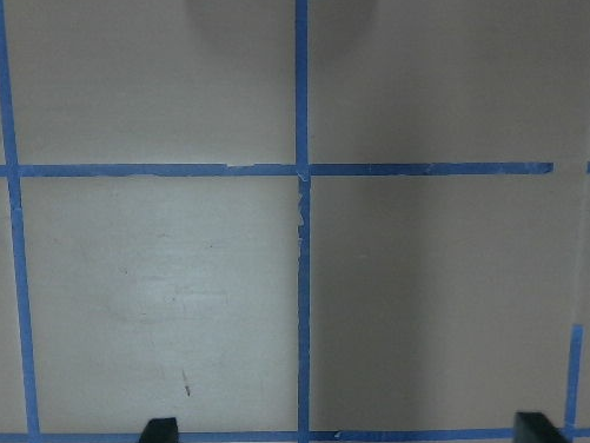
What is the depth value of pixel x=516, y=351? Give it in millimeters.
478

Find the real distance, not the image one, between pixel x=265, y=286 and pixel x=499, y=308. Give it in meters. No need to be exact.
0.20

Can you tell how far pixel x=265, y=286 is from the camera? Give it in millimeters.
468

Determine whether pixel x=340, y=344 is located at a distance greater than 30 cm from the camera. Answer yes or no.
Yes

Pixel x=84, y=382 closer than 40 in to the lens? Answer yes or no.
Yes

